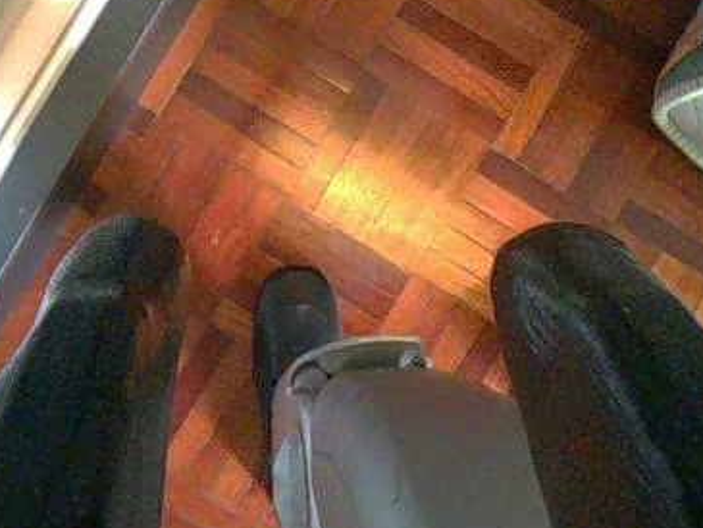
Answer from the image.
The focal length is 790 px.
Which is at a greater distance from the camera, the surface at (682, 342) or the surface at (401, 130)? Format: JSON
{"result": "surface at (401, 130)"}
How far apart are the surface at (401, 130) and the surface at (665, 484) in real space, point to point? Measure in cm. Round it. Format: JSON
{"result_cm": 60}
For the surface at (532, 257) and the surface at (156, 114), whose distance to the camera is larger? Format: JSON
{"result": "surface at (156, 114)"}
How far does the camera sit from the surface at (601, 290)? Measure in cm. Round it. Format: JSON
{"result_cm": 8}
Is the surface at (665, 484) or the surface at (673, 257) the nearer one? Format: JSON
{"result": "surface at (665, 484)"}
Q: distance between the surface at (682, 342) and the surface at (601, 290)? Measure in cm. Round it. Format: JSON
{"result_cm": 1}
